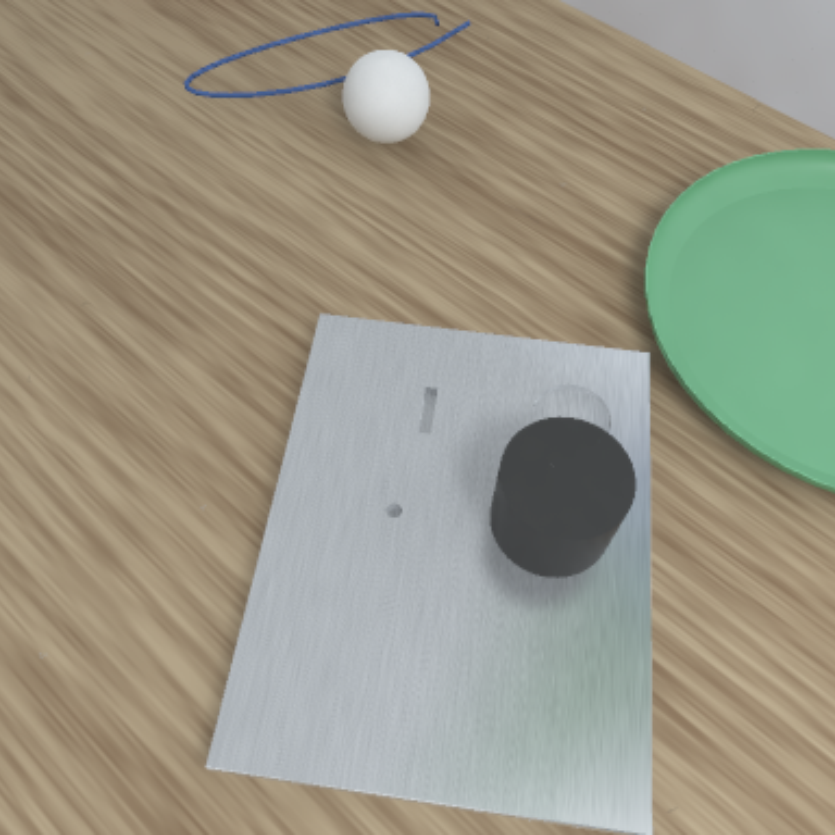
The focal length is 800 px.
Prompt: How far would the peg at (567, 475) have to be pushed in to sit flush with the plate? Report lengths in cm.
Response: 4.3

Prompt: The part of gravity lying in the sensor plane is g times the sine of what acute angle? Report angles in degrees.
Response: 30

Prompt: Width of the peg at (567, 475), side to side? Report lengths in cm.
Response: 5.3

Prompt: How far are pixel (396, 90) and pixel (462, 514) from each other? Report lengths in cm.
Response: 24.3

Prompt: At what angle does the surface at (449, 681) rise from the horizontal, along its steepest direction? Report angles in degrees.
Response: 0

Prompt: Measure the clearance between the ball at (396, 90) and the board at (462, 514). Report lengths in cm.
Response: 12.4

